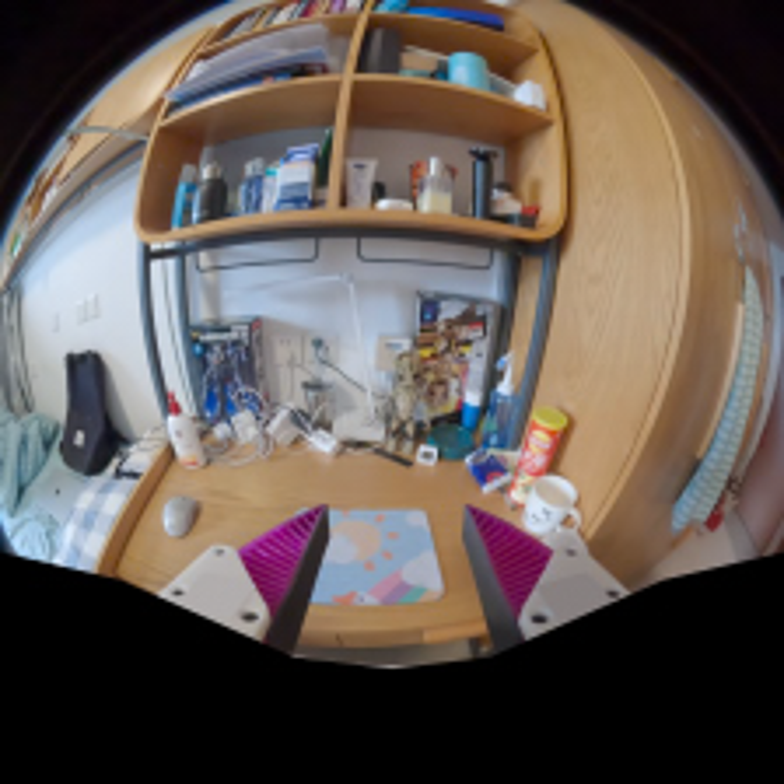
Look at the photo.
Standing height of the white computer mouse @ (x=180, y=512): 33 mm
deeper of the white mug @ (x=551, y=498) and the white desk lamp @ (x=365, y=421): the white desk lamp
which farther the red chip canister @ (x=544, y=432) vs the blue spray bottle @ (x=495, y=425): the blue spray bottle
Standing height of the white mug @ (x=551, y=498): 92 mm
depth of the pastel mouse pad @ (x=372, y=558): 473 mm
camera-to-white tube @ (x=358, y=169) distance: 444 mm
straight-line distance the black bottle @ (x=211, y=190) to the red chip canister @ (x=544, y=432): 783 mm
